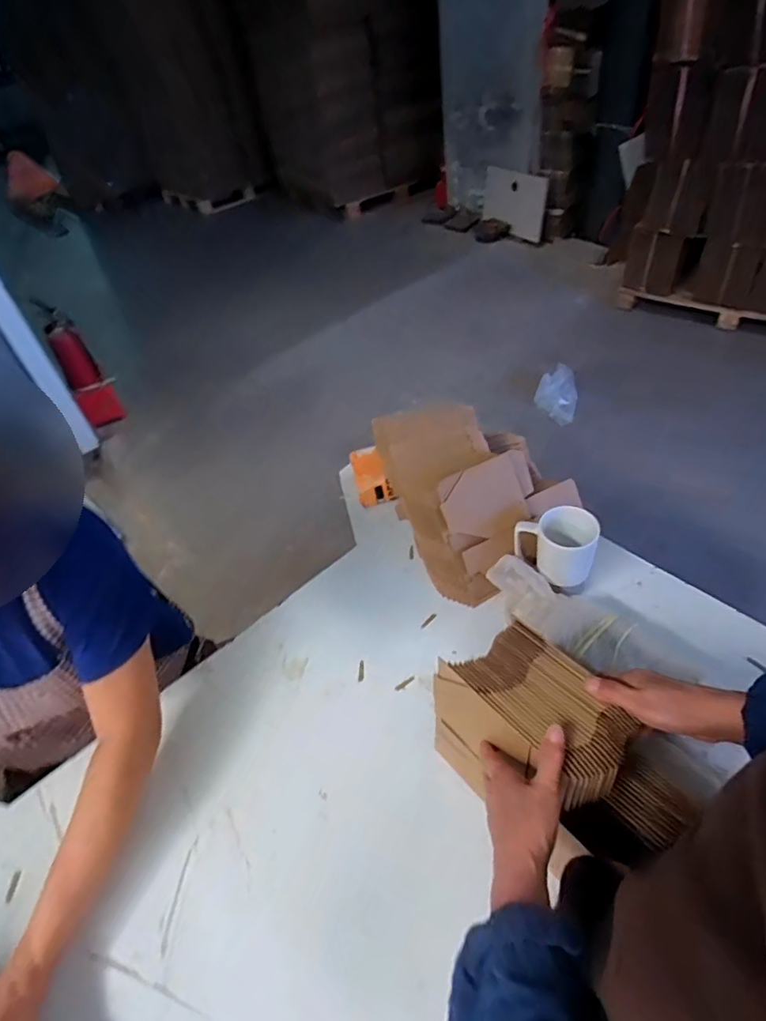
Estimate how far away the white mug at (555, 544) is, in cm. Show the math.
Opposite edges: (514, 548), (597, 548)
Actual span: about 13.0 cm
Apparent span = 597 - 514 = 83 px
Focal length: about 550 px
Depth = focal length * actual span / apparent span = 550 * 13.0 / 83 = 86.1 cm
